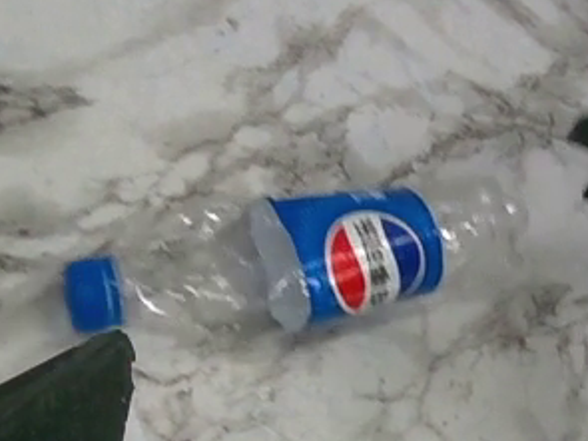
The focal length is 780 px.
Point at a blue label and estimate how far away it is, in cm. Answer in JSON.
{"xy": [371, 250], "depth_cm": 36.2}
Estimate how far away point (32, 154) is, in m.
0.348
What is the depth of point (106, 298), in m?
0.312
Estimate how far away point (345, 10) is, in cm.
49.7
